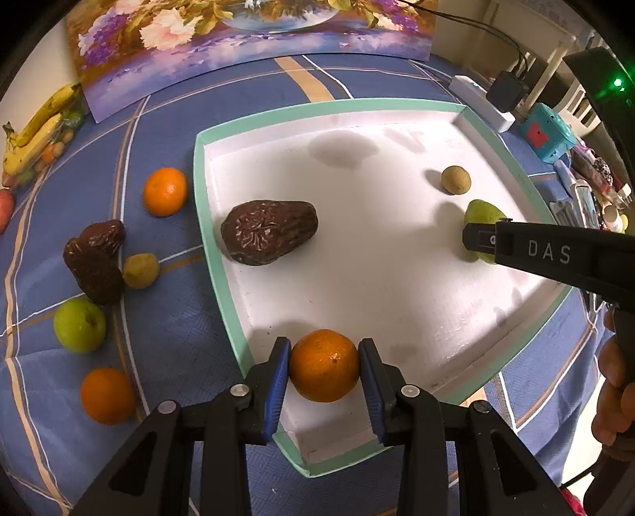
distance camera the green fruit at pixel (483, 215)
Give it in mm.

approx. 143 mm

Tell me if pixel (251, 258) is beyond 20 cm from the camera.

nope

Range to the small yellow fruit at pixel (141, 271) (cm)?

approx. 12.5 cm

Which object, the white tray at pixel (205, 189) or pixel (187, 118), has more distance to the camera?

pixel (187, 118)

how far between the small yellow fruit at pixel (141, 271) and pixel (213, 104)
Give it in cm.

approx. 19.6 cm

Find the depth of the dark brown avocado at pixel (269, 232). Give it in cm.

approx. 12.7 cm

